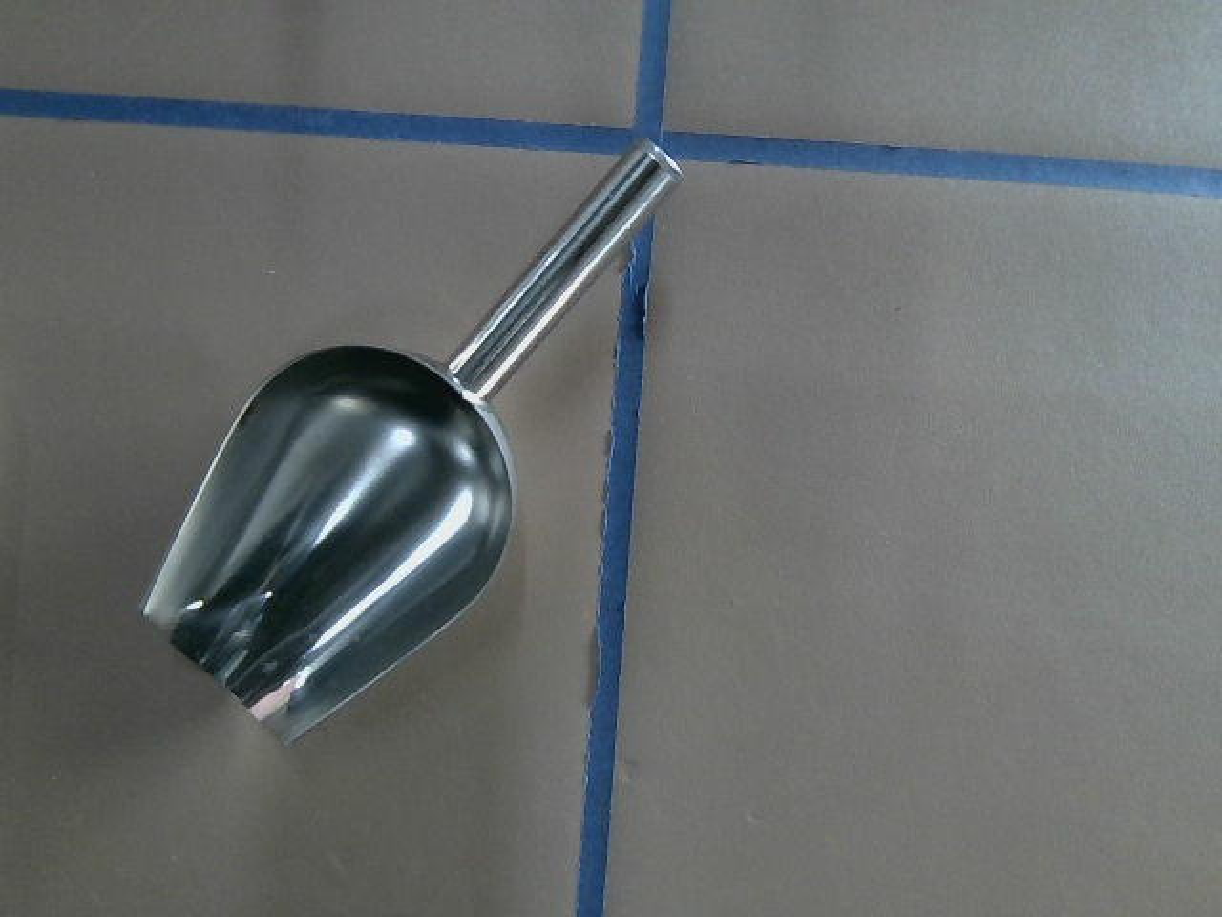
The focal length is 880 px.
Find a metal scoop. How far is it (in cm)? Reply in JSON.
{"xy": [346, 526], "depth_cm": 29.3}
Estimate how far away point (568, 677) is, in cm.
32.4
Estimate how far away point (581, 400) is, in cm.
32.4
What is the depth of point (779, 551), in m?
0.324
